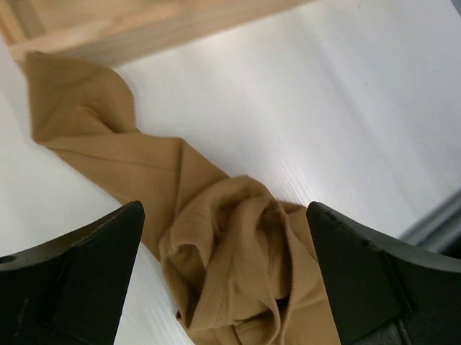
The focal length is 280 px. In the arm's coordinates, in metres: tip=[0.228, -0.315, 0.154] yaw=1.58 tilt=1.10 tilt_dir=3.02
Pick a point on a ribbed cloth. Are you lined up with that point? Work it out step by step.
Ribbed cloth: at (233, 247)
Where the gripper would land if lowered vertically: (203, 220)
Error right in the image ≈ 0.025 m
Error up in the image ≈ -0.021 m
Image right, in the arm's axes = (cos(yaw), sin(yaw)) = (cos(1.58), sin(1.58)) = (-0.009, 1.000)
Image up, in the arm's axes = (-sin(yaw), cos(yaw)) = (-1.000, -0.009)
Move = error right × image right + error up × image up = 0.025 × (-0.009, 1.000) + (-0.021) × (-1.000, -0.009) = (0.021, 0.025) m
Target = tip + move = (0.228, -0.315) + (0.021, 0.025) = (0.249, -0.290) m
Length of the move = √(0.021² + 0.025²) = 0.033 m
Lined up (within 0.02 m)? 0.033 ≥ 0.02, so no
